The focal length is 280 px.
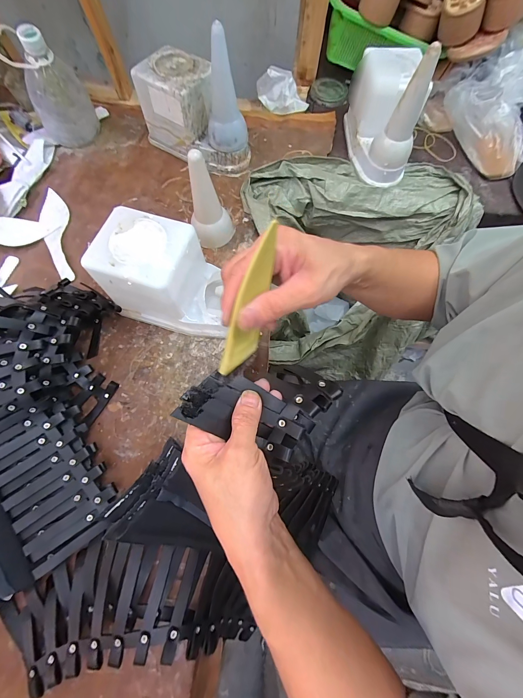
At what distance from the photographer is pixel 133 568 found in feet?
0.951

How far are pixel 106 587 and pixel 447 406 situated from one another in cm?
39.5

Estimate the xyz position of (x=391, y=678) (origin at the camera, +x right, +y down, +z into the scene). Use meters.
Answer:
(0.107, 0.273, 0.234)

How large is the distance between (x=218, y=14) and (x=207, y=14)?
0.041 m

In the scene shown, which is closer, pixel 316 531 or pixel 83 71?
pixel 316 531

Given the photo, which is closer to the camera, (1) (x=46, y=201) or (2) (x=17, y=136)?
(1) (x=46, y=201)

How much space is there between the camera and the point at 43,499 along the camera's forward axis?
0.321 meters

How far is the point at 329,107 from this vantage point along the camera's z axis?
600mm

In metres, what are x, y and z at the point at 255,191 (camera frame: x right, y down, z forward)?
(-0.010, -0.285, 0.510)

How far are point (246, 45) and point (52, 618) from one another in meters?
1.245

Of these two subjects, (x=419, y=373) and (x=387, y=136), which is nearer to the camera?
(x=419, y=373)

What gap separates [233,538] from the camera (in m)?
0.199

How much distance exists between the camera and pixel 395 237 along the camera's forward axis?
56.2cm

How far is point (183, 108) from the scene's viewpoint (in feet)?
1.525

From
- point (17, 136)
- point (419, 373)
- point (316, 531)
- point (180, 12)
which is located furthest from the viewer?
point (180, 12)

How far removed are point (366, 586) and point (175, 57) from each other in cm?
87.2

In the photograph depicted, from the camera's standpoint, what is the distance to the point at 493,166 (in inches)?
20.11

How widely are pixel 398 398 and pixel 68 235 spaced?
0.637m

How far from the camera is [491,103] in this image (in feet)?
1.566

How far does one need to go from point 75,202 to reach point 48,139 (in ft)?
0.561

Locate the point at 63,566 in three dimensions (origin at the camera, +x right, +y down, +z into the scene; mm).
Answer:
(-220, 243, 315)

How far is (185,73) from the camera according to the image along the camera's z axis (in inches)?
18.09

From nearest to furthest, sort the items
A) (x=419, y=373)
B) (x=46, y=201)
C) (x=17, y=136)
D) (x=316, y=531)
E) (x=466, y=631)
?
(x=466, y=631) < (x=419, y=373) < (x=316, y=531) < (x=46, y=201) < (x=17, y=136)
